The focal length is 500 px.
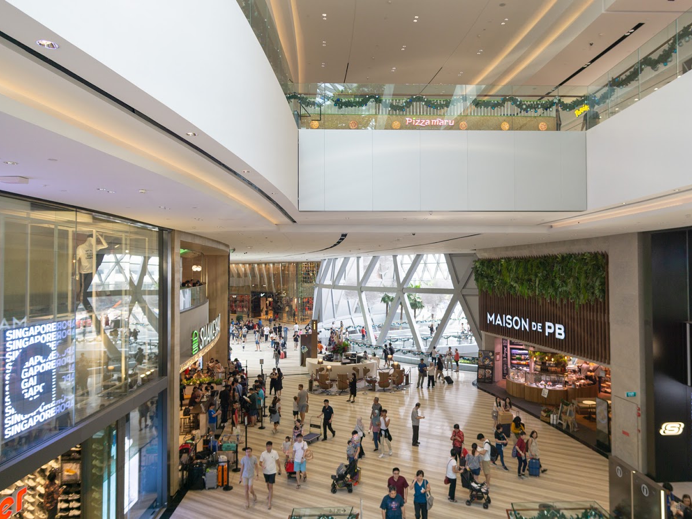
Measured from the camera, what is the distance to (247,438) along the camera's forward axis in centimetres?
1379

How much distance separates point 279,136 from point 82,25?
15.9 feet

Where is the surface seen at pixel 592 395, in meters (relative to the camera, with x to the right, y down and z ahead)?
(8.29, 4.57, 16.36)

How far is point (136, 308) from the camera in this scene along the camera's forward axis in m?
8.92

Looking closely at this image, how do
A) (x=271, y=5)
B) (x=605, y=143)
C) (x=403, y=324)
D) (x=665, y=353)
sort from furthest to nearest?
(x=403, y=324)
(x=271, y=5)
(x=665, y=353)
(x=605, y=143)

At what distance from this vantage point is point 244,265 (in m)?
49.3

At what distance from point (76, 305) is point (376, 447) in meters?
8.40

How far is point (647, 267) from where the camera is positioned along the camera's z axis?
10569 mm

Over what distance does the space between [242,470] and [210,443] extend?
2.04 meters

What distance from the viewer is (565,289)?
13.7m

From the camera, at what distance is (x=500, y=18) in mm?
13557

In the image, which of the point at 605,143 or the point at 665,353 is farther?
the point at 665,353

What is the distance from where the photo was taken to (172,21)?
3.54m

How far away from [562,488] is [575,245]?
6.23 m

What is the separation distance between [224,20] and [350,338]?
30742 millimetres

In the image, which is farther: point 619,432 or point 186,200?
point 619,432

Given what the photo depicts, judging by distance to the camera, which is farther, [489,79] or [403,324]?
[403,324]

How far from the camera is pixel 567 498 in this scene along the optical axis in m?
9.83

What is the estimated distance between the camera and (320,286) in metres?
41.1

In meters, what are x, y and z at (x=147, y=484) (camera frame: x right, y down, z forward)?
(-3.56, 4.08, 9.44)

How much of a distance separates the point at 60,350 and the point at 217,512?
4.92 meters

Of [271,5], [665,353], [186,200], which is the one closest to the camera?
[186,200]

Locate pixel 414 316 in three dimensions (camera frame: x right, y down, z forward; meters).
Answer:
(4.11, 3.39, 29.52)
